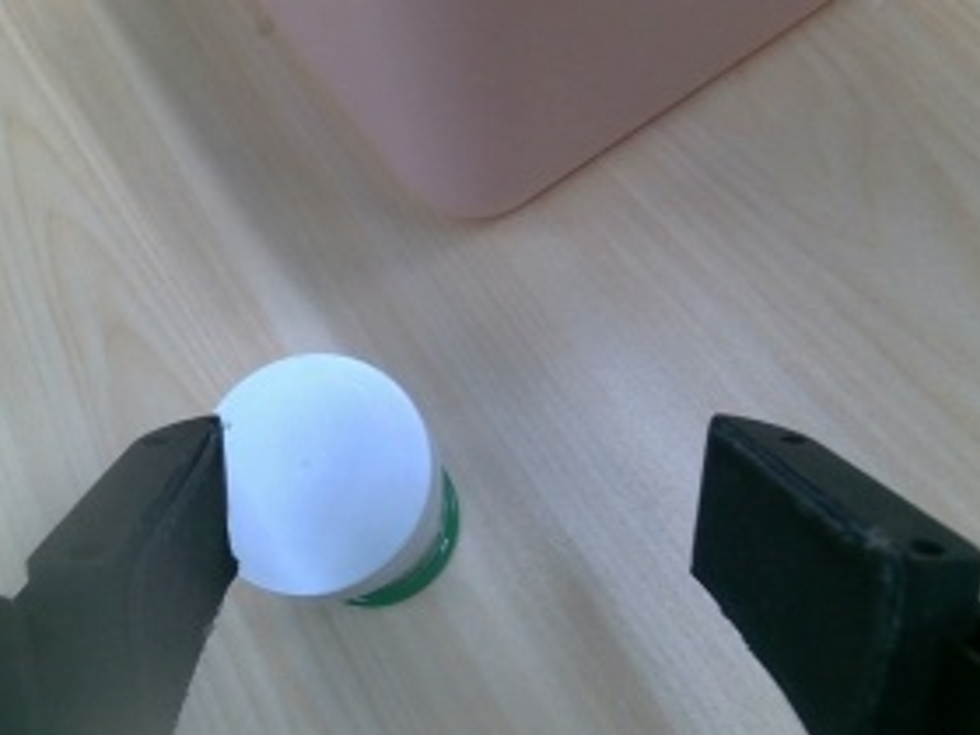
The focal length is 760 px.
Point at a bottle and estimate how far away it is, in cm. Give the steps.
Position in the image: (334, 474)
Opposite edges: (329, 356), (347, 600)
Apparent size = √((347 − 329)² + (600 − 356)²) = 245 px
Physical size ≈ 4.0 cm
Depth = focal length × physical size ÷ apparent size = 760 × 4.0 ÷ 245 = 12.4 cm
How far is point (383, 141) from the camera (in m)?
0.193
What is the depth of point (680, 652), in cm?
15.7
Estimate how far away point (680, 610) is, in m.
0.160
